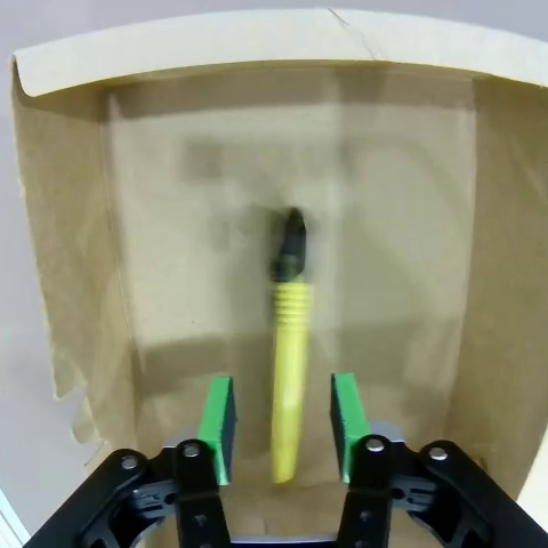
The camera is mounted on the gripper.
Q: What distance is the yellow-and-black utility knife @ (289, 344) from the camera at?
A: 7.3 inches
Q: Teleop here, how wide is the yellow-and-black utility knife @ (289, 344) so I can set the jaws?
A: 0.6 inches
